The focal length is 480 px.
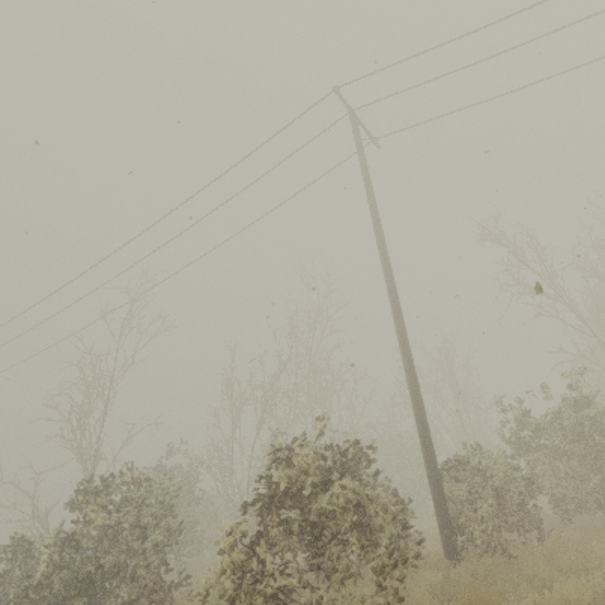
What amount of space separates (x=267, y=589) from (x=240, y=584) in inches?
20.5

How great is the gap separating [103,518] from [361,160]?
1072 cm

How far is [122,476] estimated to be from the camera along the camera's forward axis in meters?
11.6

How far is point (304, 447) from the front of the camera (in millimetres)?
8356

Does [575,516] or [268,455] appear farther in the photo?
[575,516]

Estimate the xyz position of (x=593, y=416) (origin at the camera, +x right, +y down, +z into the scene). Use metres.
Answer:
(7.22, 2.85, 11.49)

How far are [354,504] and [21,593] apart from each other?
758cm

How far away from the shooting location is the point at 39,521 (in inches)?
657

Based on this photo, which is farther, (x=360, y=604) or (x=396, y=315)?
(x=396, y=315)

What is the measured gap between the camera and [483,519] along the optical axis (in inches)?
378

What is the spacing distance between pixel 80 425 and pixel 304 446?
1317 centimetres

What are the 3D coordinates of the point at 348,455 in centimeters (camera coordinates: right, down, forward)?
(84, 269, 847)

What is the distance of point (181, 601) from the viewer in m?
11.2

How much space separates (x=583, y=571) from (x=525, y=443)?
5.69 metres

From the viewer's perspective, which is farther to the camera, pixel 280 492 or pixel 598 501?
pixel 598 501

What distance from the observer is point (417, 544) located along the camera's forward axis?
22.8 ft

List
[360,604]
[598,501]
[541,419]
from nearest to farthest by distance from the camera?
1. [360,604]
2. [598,501]
3. [541,419]

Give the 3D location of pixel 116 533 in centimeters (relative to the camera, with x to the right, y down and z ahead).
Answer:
(-404, 513, 1112)

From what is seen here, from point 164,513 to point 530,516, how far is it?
810cm

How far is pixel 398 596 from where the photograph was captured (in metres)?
7.11

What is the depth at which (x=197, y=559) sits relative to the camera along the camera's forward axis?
22.7m

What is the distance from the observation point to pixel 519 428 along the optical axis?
1321 centimetres

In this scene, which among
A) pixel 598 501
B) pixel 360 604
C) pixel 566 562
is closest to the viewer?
pixel 360 604
